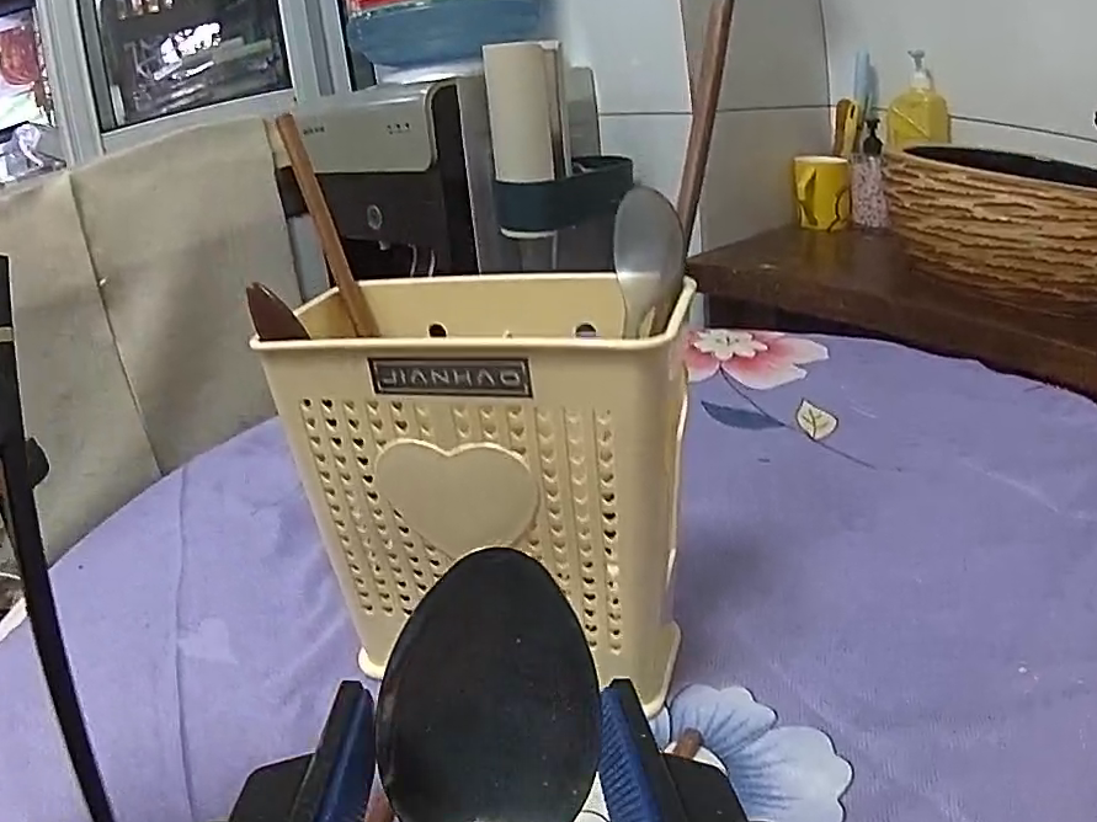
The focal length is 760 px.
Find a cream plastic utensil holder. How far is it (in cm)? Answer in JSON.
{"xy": [445, 436], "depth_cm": 24.0}
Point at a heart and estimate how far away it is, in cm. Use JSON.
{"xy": [472, 496], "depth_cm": 24.8}
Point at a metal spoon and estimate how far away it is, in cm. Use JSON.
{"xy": [485, 724], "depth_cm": 11.6}
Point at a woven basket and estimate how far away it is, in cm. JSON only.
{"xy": [1026, 235], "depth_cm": 56.0}
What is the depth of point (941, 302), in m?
0.664
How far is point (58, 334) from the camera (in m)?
0.892
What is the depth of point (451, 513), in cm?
25.6
